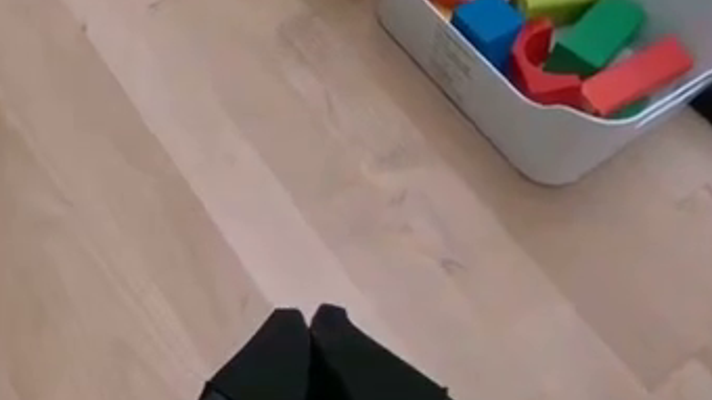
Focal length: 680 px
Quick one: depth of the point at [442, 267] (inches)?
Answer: Roughly 15.8 in
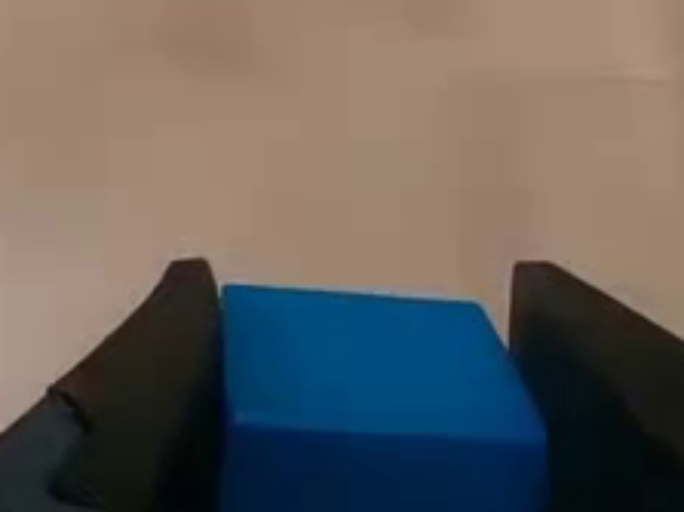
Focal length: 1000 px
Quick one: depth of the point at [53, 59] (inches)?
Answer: Roughly 6.9 in
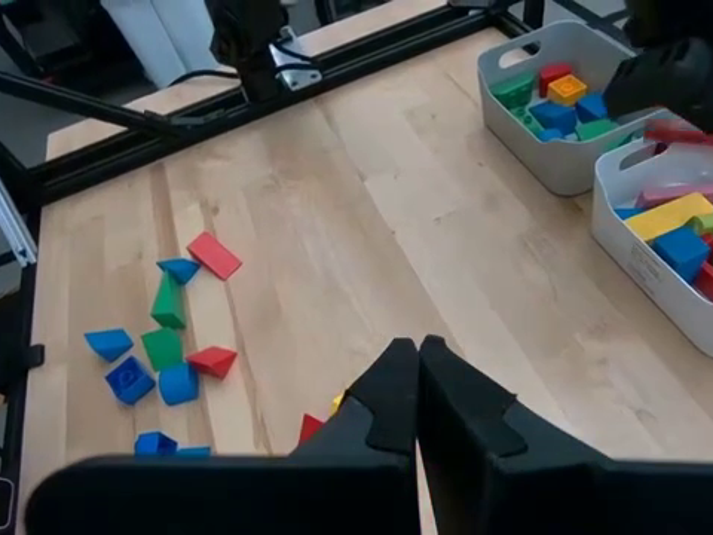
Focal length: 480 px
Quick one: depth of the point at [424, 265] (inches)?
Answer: Roughly 19.7 in
